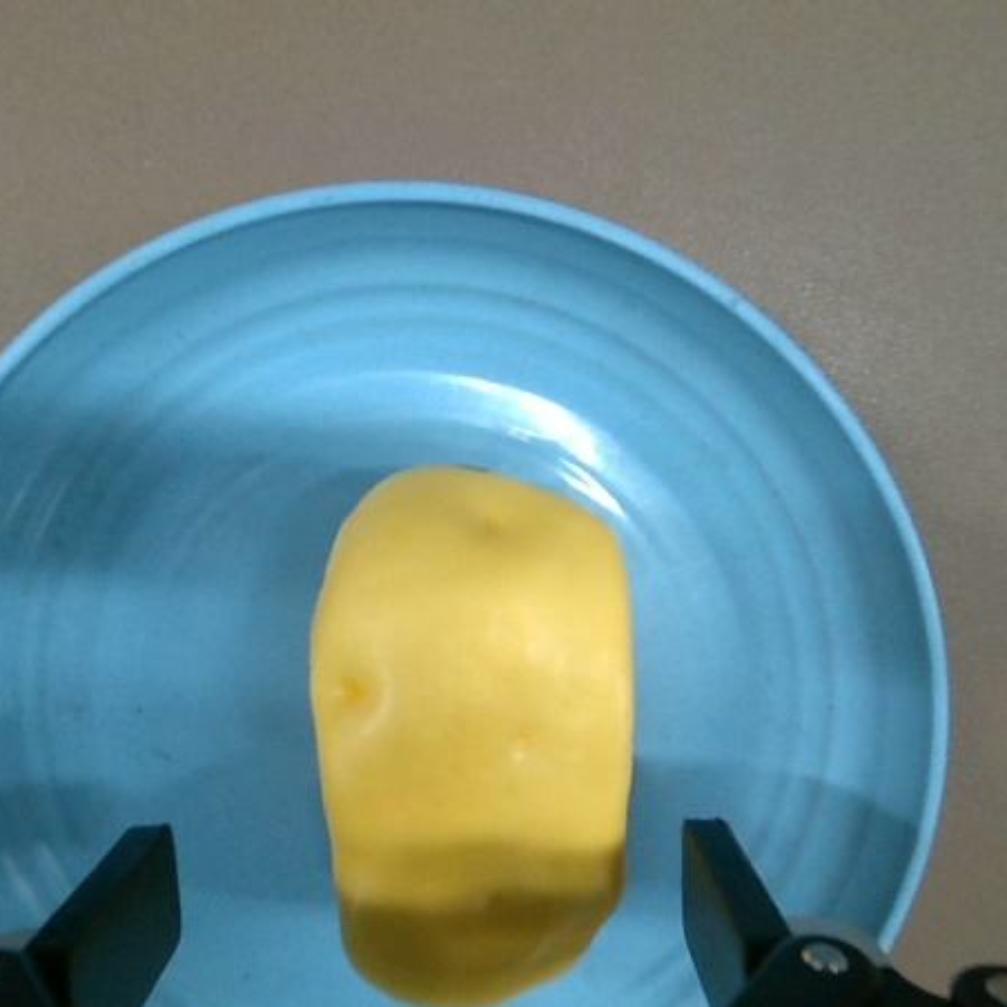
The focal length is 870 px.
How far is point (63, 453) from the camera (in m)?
0.16
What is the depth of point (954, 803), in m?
0.18
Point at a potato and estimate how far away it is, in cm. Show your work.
Pixel: (473, 747)
Edge pixels: (317, 739), (631, 739)
Apparent size = 631 - 317 = 314 px
Real size ≈ 4.9 cm
Distance = focal length × real size / apparent size = 870 × 4.9 / 314 = 13.6 cm
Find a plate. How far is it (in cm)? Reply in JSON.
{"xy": [61, 604], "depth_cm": 16.5}
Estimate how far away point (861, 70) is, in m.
0.16
